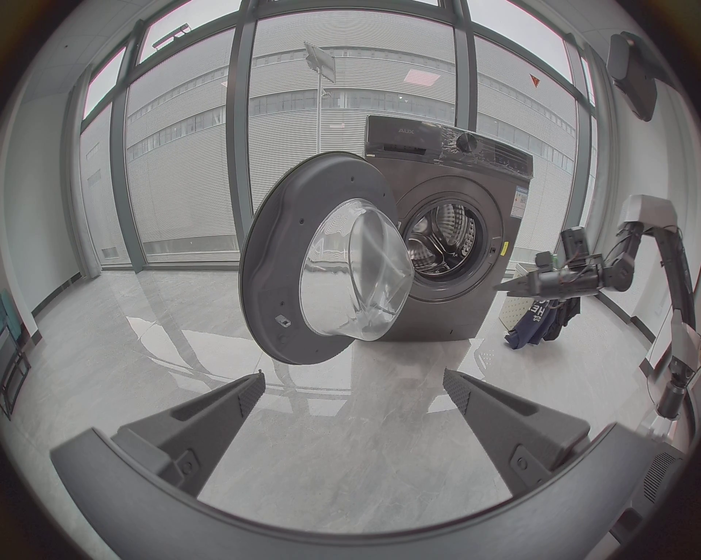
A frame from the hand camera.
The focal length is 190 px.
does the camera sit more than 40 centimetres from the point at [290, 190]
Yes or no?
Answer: No
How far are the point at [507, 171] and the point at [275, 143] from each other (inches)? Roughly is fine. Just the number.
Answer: 51
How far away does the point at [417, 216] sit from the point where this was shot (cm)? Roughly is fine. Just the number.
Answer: 55
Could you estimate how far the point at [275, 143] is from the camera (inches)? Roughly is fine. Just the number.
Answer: 41
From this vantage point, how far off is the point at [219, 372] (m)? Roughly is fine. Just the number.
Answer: 0.63
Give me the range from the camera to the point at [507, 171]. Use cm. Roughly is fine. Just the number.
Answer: 45
